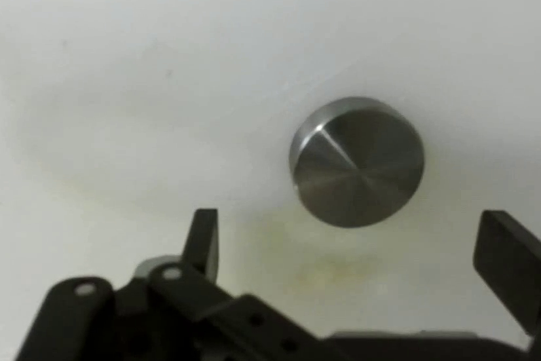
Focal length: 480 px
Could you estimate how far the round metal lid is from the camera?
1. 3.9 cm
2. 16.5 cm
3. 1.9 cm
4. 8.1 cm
2
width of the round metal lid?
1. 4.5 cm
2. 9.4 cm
1
